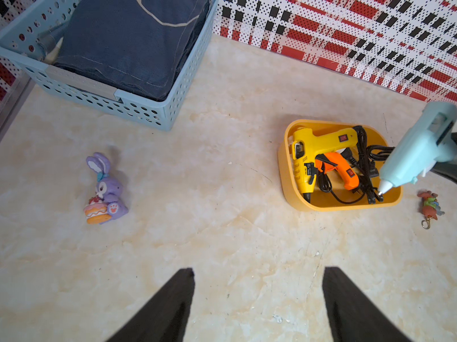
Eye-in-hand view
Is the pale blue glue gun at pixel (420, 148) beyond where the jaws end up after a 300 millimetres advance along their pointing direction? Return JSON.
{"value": false}
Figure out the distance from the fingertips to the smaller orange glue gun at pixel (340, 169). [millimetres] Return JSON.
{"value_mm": 323}
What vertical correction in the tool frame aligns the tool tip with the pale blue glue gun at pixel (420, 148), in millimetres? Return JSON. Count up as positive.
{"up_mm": 17}
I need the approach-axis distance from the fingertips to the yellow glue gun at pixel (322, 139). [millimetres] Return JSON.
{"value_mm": 257}
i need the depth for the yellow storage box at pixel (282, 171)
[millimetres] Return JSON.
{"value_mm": 355}
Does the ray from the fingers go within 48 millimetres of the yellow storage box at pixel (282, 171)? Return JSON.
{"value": false}
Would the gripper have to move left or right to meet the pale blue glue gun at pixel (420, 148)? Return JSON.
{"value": "right"}
